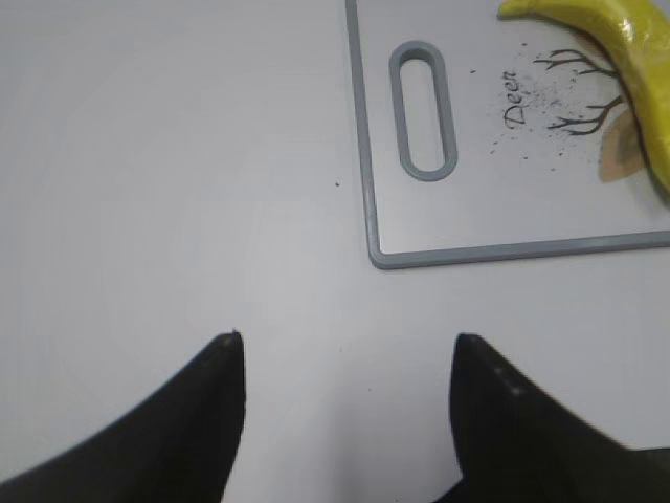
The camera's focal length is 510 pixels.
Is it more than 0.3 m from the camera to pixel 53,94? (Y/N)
Y.
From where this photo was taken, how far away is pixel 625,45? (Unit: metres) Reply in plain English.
The range from the camera to pixel 625,45 is 0.346 m.
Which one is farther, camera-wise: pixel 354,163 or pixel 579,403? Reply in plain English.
Comparing pixel 354,163 with pixel 579,403, the object at greater depth is pixel 354,163.
